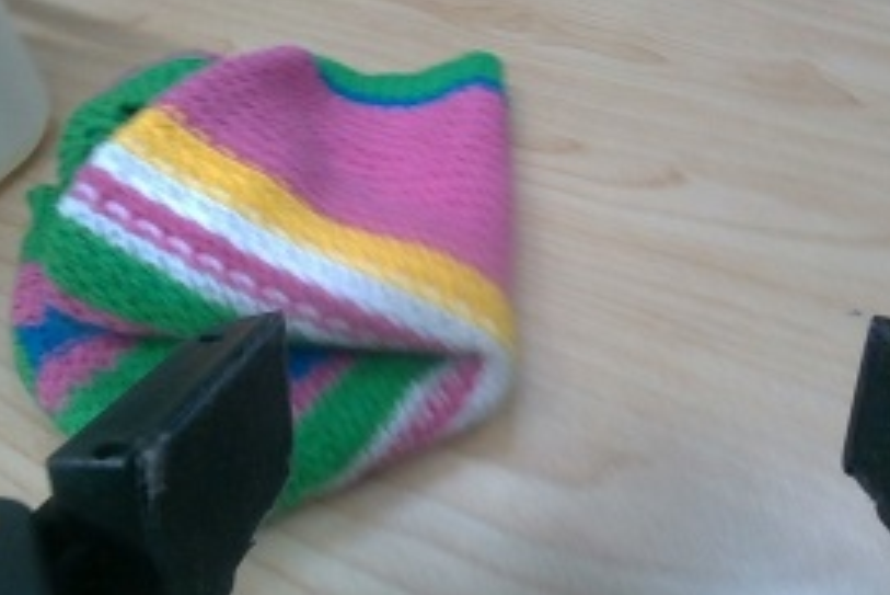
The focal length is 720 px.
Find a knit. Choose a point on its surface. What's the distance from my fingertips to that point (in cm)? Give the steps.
Where the fingertips would meet: at (554, 363), depth: about 11.2 cm
Knit: at (284, 182), depth: about 15.2 cm
Ahead = object depth - fingertip depth = 15.2 - 11.2 = 4.0 cm
Right of the fingertips: about -5.4 cm
Down from the fingertips: about -3.6 cm
Distance = sqrt(ahead^2 + right^2 + down^2) = sqrt(4.0^2 + (-5.4)^2 + (-3.6)^2) = 7.6 cm
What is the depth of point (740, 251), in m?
0.204
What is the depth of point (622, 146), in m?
0.230
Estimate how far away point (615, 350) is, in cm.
18.3
